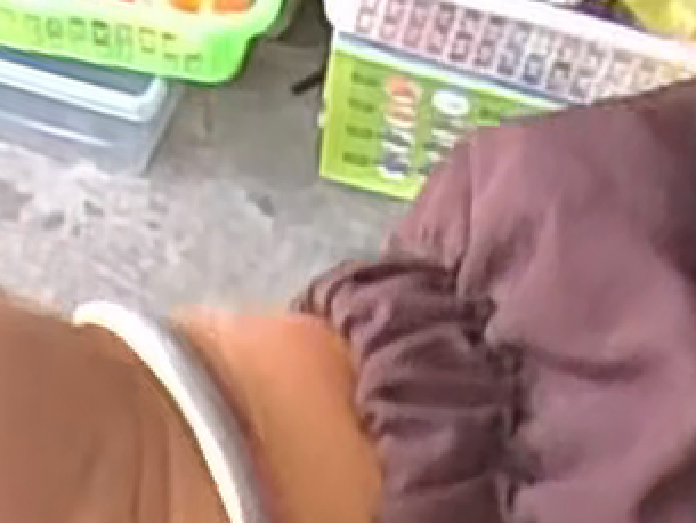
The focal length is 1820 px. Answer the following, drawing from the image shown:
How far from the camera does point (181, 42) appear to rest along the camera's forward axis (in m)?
0.965

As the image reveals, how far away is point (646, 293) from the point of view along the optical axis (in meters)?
0.260

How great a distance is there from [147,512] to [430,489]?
0.134 feet

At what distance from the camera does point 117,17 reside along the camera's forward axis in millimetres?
952

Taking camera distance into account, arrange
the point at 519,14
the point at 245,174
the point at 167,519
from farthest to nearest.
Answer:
1. the point at 245,174
2. the point at 519,14
3. the point at 167,519

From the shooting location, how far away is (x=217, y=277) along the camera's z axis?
0.999m

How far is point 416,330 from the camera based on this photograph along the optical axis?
0.911ft

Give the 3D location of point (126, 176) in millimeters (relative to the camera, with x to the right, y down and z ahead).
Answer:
(-126, -48, 1032)

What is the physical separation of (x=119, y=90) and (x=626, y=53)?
0.891 ft

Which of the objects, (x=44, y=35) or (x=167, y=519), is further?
(x=44, y=35)

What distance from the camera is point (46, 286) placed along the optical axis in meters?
0.977

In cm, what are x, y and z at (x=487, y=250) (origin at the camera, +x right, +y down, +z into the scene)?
(2.1, -0.2, 28.7)

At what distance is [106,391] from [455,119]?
0.738 meters

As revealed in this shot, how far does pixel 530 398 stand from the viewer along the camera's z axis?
0.276m

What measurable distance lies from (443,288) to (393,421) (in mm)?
26

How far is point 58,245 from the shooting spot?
3.262 feet

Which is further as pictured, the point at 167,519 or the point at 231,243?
the point at 231,243

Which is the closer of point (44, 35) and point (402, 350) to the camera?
point (402, 350)

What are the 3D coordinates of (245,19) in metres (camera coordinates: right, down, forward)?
(-0.053, -0.127, 0.954)

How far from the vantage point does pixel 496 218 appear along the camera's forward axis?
0.937ft

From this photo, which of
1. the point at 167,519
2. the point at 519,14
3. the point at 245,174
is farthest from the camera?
the point at 245,174

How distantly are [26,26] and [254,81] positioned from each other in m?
0.152
